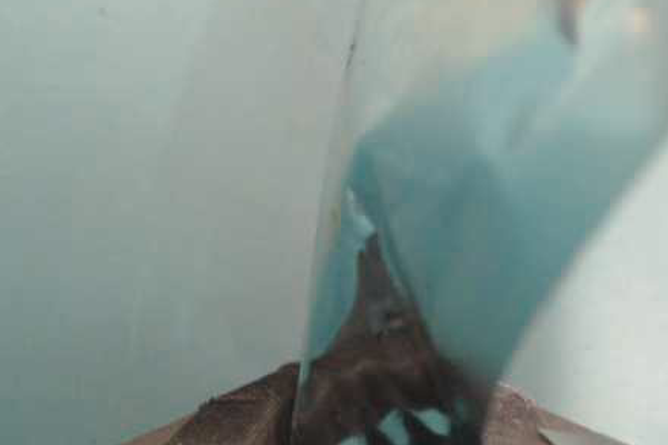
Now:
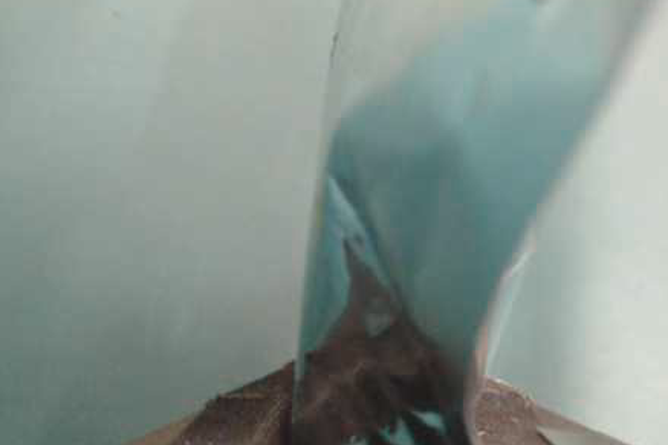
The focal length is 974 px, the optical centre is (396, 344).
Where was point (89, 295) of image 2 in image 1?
[71, 296]
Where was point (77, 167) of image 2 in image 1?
[59, 170]
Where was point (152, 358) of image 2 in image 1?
[133, 358]
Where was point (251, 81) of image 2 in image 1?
[235, 85]
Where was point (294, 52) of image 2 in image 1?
[278, 57]
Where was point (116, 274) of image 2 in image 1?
[98, 275]
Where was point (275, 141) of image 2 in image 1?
[259, 143]
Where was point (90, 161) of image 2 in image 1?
[73, 164]
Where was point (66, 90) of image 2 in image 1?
[49, 95]
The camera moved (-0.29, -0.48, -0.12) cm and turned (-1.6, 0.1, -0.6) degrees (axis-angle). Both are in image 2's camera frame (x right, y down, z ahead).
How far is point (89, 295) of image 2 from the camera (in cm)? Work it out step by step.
In image 1: (71, 296)
Lens distortion: small
With the camera's turn undone = (71, 296) rotated by (1.6, -0.1, 0.6) degrees = (69, 265)
Parallax in y = 265 − 295 = -30 px
Pixels from centre = 265 − 344 = -79 px
Depth = (focal length × move down − pixels from centre × move ahead) / parallax = (974 × (-0.48) − (-79) × (-0.12)) / (-30) = (-467.52 − 9.48) / (-30) = -477 / (-30) = 15.9 cm
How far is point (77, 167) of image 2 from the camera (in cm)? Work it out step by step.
In image 1: (59, 170)
Lens distortion: small
With the camera's turn undone = (59, 170) rotated by (1.6, -0.1, 0.6) degrees = (57, 138)
Parallax in y = 138 − 167 = -29 px
Pixels from centre = 138 − 344 = -206 px
Depth = (focal length × move down − pixels from centre × move ahead) / parallax = (974 × (-0.48) − (-206) × (-0.12)) / (-29) = (-467.52 − 24.72) / (-29) = -492.24 / (-29) = 17.0 cm
